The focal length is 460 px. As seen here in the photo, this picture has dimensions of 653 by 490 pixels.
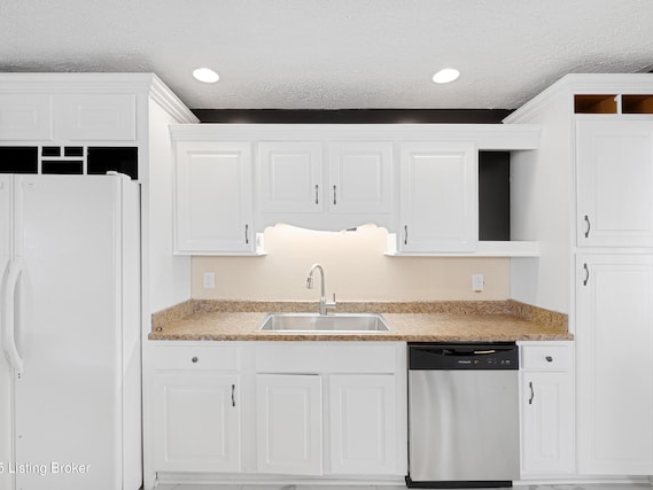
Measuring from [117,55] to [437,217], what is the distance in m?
2.03

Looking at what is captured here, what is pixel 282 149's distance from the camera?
113 inches

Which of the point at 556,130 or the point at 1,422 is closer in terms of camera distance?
the point at 1,422

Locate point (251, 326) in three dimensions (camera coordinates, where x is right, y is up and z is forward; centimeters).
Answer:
(-45, -49, 277)

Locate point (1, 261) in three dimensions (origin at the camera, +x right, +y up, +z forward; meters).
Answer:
(-1.55, -0.08, 2.19)

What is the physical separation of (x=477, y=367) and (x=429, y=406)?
0.34 metres

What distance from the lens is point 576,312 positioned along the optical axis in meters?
2.49

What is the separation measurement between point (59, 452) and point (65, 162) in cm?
150

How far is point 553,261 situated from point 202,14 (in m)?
2.28

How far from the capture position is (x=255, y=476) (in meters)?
2.62

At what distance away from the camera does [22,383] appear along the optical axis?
7.32 ft

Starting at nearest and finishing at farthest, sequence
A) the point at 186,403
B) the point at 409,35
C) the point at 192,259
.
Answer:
the point at 409,35 → the point at 186,403 → the point at 192,259

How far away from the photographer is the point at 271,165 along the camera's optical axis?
114 inches

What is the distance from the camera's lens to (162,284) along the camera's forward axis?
9.03ft

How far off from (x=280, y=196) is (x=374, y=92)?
0.90 m

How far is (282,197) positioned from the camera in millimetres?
2889

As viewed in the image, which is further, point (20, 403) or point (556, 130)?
point (556, 130)

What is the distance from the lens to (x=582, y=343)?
2.50 m

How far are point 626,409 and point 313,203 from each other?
6.93 ft

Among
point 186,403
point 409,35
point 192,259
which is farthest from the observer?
point 192,259

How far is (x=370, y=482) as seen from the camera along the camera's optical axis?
2.60 metres

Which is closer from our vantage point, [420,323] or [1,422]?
[1,422]

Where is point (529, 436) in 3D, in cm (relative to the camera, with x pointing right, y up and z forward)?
(112, -106, 251)
